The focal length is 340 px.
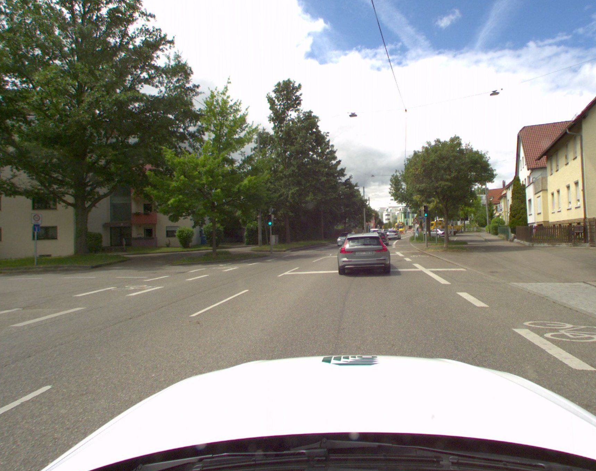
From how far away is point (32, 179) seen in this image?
91.6ft

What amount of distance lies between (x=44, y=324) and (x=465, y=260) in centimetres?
1450

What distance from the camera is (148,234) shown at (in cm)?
4173

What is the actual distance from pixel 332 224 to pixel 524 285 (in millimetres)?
51596

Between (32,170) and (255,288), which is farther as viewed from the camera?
(32,170)

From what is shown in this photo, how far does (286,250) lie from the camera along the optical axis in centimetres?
3104

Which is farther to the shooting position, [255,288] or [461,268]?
[461,268]

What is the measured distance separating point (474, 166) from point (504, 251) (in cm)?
528

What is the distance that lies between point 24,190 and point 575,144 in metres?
38.7

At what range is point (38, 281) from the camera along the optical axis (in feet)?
49.2

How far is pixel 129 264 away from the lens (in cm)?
2339

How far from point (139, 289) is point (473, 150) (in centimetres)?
1936

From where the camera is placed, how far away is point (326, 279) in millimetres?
10925

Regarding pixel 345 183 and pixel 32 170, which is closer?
pixel 32 170

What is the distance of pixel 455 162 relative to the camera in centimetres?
1891

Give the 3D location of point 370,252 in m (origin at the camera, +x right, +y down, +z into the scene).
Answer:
(2.46, 0.55, 10.98)

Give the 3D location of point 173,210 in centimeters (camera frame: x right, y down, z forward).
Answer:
(-767, -160, 2277)

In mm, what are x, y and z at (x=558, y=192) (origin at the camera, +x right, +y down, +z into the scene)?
(20624, -3352, 23908)

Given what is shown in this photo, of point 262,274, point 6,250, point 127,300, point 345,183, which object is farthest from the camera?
point 345,183

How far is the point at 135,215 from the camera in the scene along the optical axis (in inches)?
1560

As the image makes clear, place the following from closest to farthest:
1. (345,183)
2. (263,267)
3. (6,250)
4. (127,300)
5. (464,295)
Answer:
(464,295), (127,300), (263,267), (6,250), (345,183)

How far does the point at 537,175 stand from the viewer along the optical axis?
32.8m

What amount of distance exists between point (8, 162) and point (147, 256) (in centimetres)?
1138
